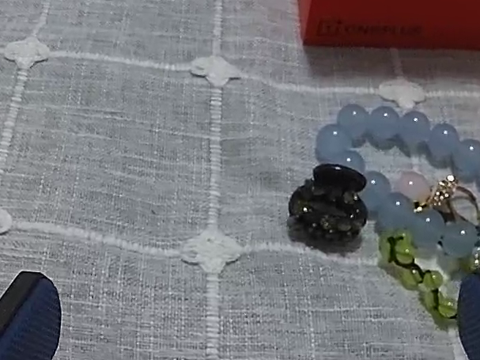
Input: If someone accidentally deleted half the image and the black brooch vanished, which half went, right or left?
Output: Right
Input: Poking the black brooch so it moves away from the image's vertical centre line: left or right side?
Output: Left
